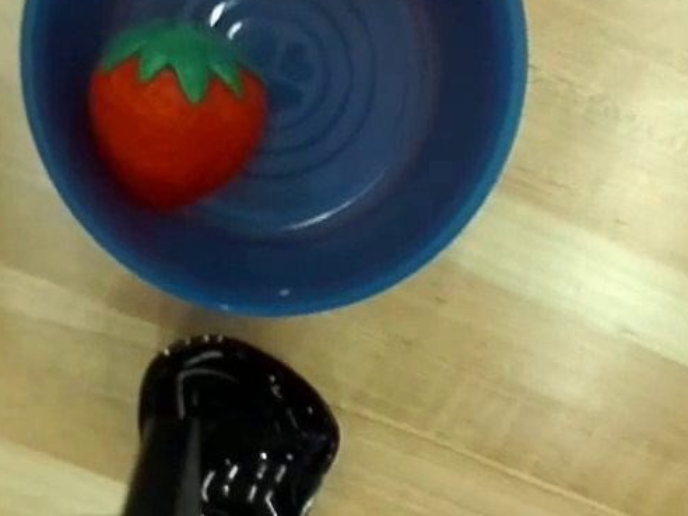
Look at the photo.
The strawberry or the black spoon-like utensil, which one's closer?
strawberry
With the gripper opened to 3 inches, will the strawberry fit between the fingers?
yes
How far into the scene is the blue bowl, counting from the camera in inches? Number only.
11.3
